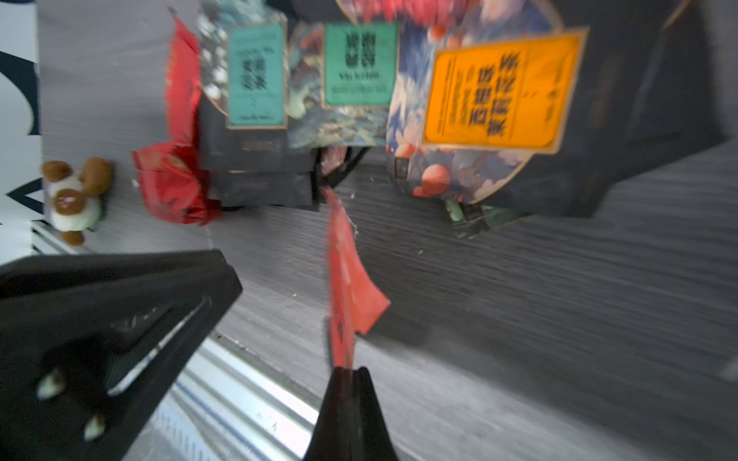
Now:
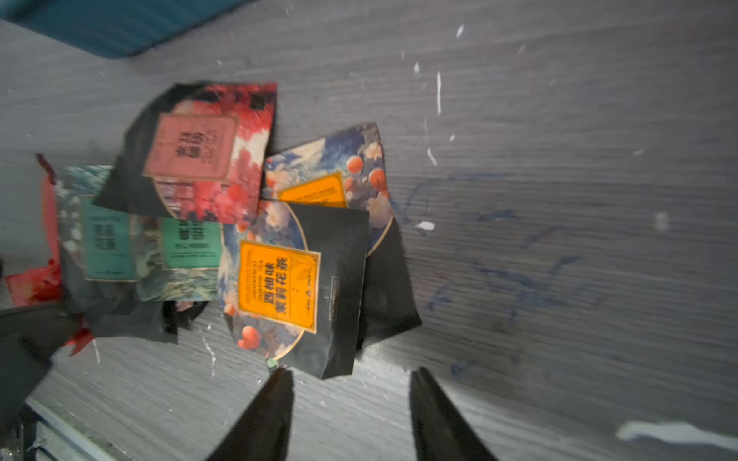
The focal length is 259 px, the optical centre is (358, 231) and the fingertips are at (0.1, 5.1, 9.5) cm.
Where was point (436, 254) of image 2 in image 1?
out of view
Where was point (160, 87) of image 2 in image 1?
out of view
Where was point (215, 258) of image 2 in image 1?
[384, 92]
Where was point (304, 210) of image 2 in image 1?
out of view
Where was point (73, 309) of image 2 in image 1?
[210, 167]
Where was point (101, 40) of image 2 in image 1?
out of view
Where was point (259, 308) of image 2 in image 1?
[458, 136]
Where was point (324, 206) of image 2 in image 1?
out of view
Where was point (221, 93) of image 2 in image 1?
out of view
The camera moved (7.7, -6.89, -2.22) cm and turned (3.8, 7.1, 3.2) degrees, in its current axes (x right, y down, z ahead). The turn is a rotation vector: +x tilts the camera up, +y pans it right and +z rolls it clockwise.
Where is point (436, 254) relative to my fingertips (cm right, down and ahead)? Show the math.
Match in image 1: out of view, so can't triangulate
Depth by eye ≈ 11.9 cm
Right of the camera = (x - centre x) · depth / focal length = (436 - 358) · 11.9 / 259 = 3.6 cm
Down from the camera = (y - centre y) · depth / focal length = (254 - 231) · 11.9 / 259 = 1.1 cm
From the fingertips = (right, down, depth) - fingertips = (3.6, 1.1, 11.9) - (0.1, 5.1, 9.5) = (3.5, -4.0, 2.4) cm
Between the fingers? no
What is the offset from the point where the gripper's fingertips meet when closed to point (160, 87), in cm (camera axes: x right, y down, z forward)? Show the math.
Match in image 1: out of view, so can't triangulate
Depth by eye ≈ 18.2 cm
Right of the camera ≈ -13.9 cm
Down from the camera ≈ -9.5 cm
From the fingertips = (right, down, depth) - fingertips = (-13.9, -9.5, 18.2) - (0.1, 5.1, 9.5) = (-14.0, -14.6, 8.7) cm
Between the fingers? no
